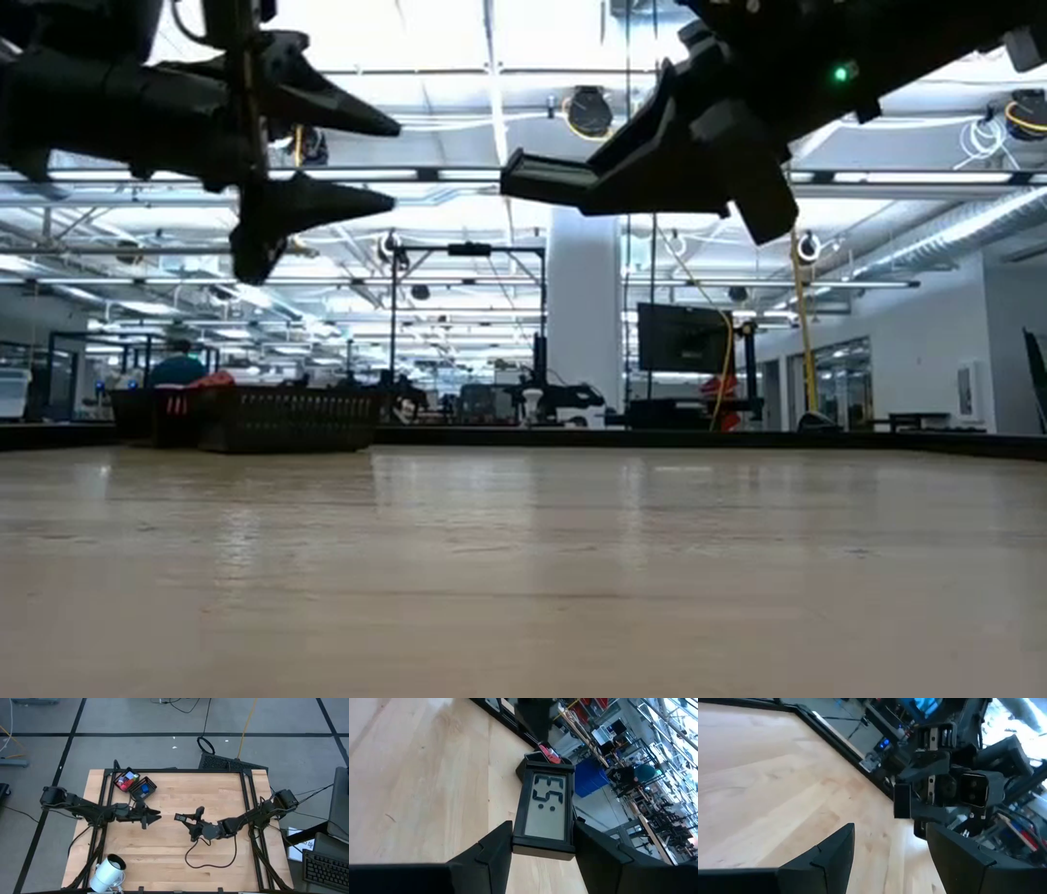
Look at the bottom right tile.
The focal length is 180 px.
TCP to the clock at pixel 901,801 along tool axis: 64 millimetres.
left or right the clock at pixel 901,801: Right.
